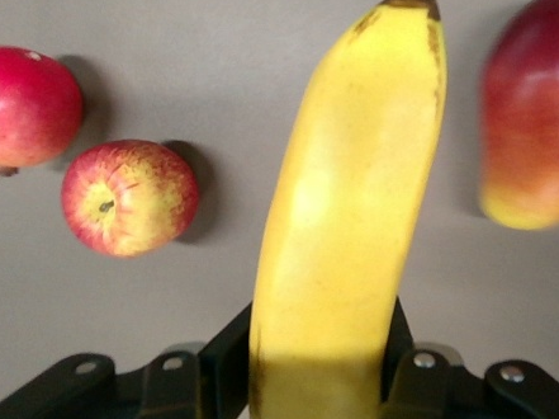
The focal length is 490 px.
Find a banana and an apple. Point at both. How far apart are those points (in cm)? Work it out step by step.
Banana: pixel (350, 222), depth ~ 11.5 cm
Apple: pixel (129, 198), depth ~ 28.2 cm
Difference in the image plane ~ 12.9 cm
Depth difference = 28.2 - 11.5 = 16.7 cm
Straight-line distance = sqrt(difference in the image plane**2 + depth difference**2) = sqrt(12.9**2 + 16.7**2) = 21.1 cm
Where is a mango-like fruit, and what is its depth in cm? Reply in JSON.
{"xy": [553, 125], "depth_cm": 22.6}
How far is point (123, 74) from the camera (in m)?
0.346
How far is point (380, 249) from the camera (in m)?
0.117
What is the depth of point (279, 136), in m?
0.322
